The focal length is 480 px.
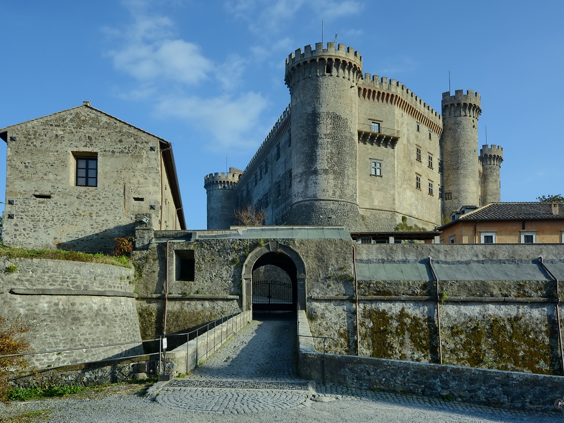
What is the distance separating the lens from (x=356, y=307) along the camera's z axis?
2117 cm

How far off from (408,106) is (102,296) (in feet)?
118

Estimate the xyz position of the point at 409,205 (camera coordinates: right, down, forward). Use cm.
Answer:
(1191, -52, 4542)

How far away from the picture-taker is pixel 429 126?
50621mm

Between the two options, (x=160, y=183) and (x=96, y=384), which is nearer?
(x=96, y=384)

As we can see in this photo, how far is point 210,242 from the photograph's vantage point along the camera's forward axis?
2264cm

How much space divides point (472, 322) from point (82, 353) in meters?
15.5

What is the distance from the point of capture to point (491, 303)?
20875mm

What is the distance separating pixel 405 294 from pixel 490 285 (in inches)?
144

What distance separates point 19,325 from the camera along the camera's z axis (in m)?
14.8

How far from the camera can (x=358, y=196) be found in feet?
134

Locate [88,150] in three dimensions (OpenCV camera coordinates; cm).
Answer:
(-935, -295, 2325)

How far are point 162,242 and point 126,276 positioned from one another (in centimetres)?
238

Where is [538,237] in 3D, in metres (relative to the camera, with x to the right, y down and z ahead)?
(14.93, 1.49, 28.39)

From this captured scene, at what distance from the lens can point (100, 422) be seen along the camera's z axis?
337 inches

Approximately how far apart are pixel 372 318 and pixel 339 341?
1.79 metres

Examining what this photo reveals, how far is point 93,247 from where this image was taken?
22911 mm

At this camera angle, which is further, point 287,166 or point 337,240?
point 287,166

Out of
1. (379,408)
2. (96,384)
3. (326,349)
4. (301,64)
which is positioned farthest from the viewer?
(301,64)

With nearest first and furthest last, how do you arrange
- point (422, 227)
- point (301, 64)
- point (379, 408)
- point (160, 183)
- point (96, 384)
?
point (379, 408) < point (96, 384) < point (160, 183) < point (301, 64) < point (422, 227)

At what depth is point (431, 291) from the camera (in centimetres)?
2111

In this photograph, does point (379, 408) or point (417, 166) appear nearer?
point (379, 408)

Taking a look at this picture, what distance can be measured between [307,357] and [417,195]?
38170 millimetres
